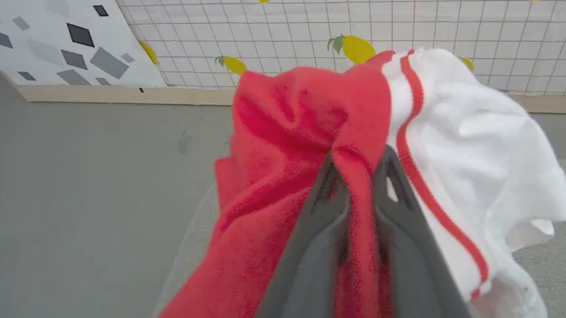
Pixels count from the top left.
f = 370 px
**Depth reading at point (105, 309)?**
0.840 m

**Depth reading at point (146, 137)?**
1.136 m

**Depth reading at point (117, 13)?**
0.941 m

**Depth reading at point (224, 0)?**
0.844 m

